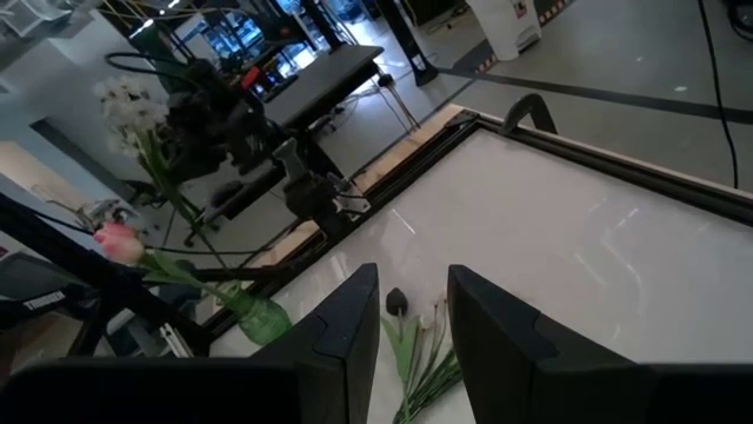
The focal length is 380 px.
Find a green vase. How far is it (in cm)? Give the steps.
Position in the image: (265, 324)
Endpoints: (242, 330), (271, 301)
Apparent span = √((271 − 242)² + (330 − 301)²) = 41 px
True span ≈ 6.5 cm
Distance from the camera = focal length × true span ÷ apparent span = 380 × 6.5 ÷ 41 = 60.2 cm
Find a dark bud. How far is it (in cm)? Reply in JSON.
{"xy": [395, 304], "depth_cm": 54.6}
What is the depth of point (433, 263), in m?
0.60
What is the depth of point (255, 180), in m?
1.21
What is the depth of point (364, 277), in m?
0.10
